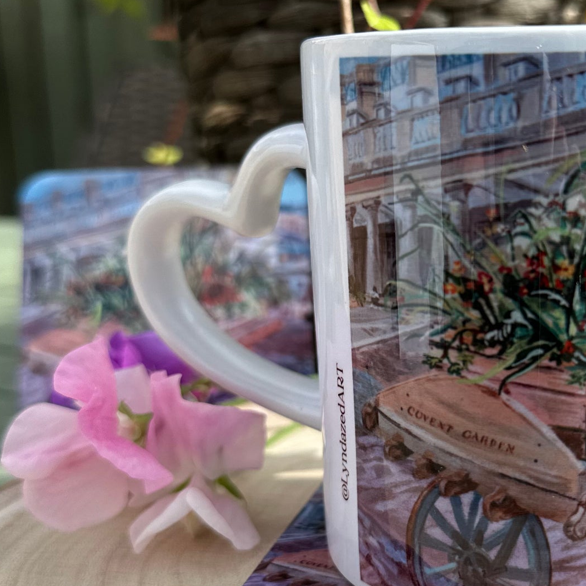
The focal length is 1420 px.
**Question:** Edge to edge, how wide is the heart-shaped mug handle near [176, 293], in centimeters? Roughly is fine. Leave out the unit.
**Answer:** 3

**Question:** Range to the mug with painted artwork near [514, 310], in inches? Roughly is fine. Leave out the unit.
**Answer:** 9

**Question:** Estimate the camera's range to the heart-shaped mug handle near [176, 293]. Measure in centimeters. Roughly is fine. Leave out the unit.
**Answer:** 27

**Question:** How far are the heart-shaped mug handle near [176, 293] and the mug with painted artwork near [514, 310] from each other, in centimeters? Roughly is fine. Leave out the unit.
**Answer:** 9

